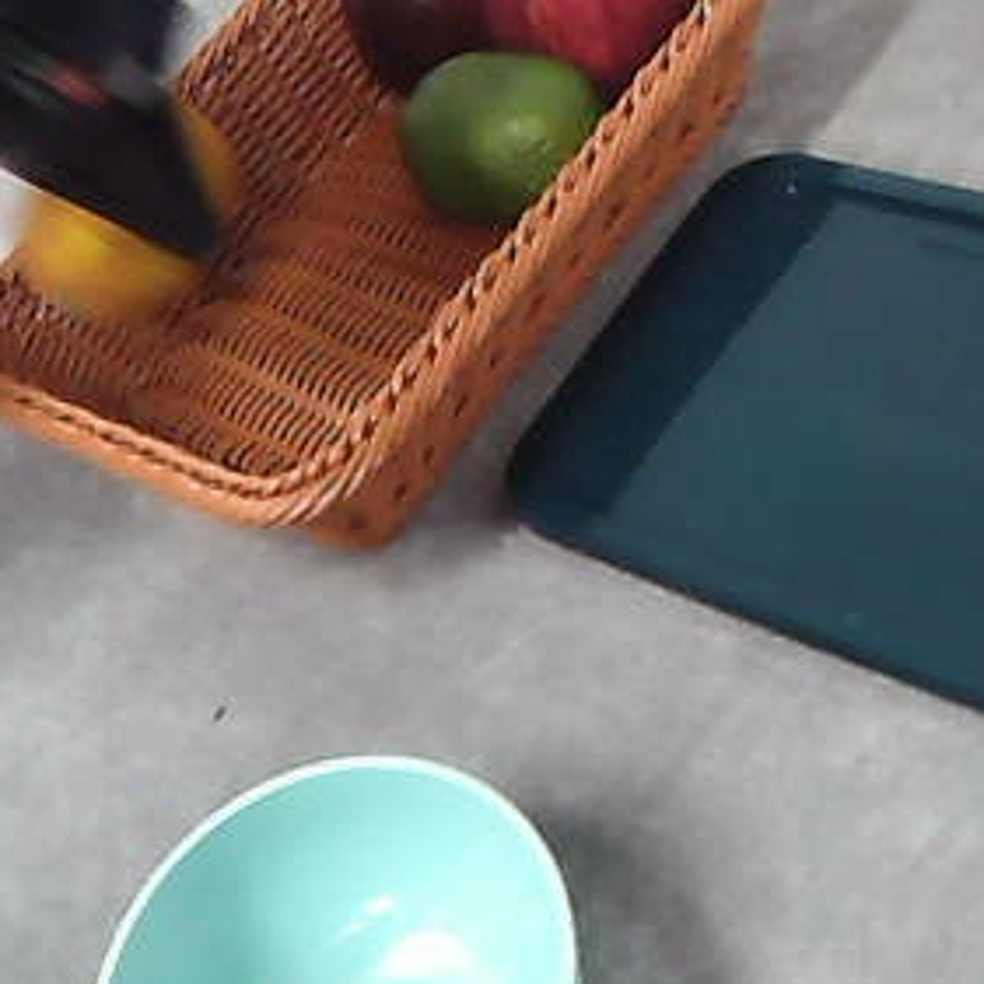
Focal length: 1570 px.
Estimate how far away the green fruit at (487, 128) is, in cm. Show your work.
Real size ≈ 6.0 cm
Edge pixels: (428, 202), (545, 58)
Apparent size = √((545 − 428)² + (202 − 58)²) = 186 px
Depth = focal length × real size ÷ apparent size = 1570 × 6.0 ÷ 186 = 50.6 cm
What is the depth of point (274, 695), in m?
0.49
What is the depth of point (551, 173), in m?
0.51
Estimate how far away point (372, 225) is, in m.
0.58
